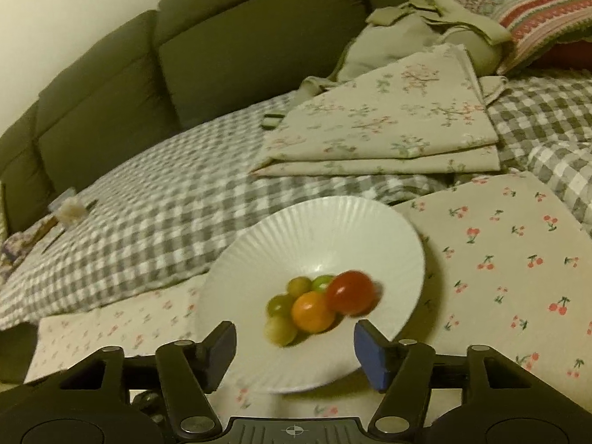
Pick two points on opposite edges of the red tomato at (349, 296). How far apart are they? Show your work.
Physical span ≈ 3.7 cm
Opposite edges: (337, 311), (368, 276)
Span in pixels = √((368 - 337)² + (311 - 276)²) = 47 px
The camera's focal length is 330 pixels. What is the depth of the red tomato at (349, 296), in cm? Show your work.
Depth = focal length × physical span / span in pixels = 330 × 3.7 / 47 = 26.0 cm
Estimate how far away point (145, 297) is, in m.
0.418
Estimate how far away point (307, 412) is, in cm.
23.2
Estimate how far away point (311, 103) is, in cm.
50.9
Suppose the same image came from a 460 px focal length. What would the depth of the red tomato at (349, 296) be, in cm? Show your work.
Depth = focal length × physical span / span in pixels = 460 × 3.7 / 47 = 36.2 cm
